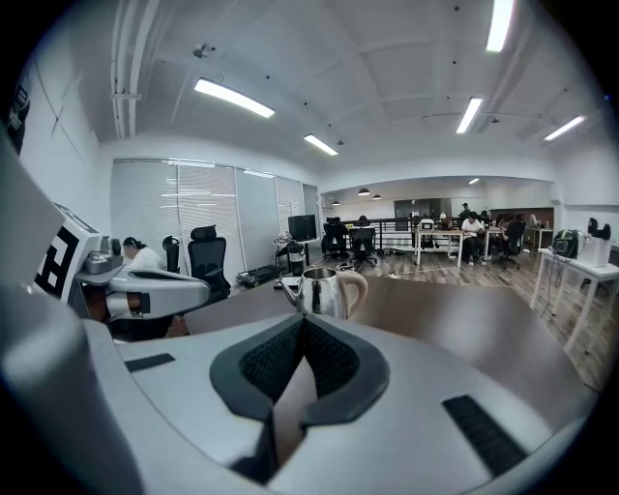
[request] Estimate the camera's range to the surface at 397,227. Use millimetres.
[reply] Somewhere near 4680 millimetres.
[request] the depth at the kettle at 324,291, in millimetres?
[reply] The depth is 361 millimetres.
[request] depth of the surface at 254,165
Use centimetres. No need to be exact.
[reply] The depth is 300 centimetres.
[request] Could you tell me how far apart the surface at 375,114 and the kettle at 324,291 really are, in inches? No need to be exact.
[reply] I get 174 inches.
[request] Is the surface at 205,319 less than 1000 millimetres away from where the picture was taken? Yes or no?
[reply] Yes.
